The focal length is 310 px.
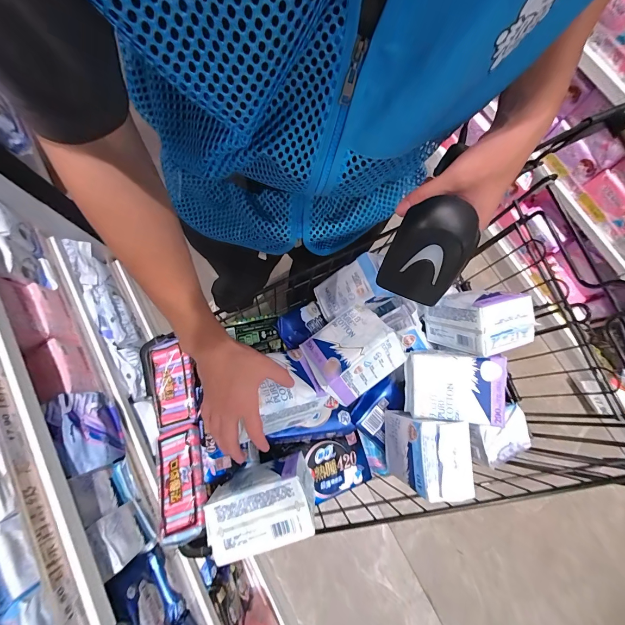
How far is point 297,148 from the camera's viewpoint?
273 millimetres

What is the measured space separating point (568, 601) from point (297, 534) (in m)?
1.368

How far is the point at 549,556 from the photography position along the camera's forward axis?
1.172m

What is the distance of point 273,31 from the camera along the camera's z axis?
0.563 feet

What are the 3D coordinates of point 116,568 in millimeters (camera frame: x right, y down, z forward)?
(-347, 452, 547)

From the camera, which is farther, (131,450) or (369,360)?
(131,450)

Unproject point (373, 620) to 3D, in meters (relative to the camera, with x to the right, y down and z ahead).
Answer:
(0.207, 1.044, 1.052)

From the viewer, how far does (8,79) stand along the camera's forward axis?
0.183 meters

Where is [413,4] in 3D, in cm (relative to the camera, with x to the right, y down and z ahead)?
(6.1, -18.6, 18.8)

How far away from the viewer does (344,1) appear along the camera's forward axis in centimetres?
19.4

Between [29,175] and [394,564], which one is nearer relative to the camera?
[29,175]

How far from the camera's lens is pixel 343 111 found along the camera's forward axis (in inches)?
9.79

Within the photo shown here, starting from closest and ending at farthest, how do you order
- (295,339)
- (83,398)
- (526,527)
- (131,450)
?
(295,339) → (83,398) → (131,450) → (526,527)

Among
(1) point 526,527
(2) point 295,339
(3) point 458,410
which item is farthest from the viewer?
(1) point 526,527

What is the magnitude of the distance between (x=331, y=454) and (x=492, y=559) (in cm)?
106.3

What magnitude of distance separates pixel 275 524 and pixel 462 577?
1130 mm

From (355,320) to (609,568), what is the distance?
1524 millimetres

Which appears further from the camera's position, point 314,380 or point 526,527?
point 526,527

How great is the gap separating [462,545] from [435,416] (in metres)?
1.055

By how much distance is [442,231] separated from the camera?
0.263 metres

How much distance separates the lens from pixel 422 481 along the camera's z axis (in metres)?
0.401

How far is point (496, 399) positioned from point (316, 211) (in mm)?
349

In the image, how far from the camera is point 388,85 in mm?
228
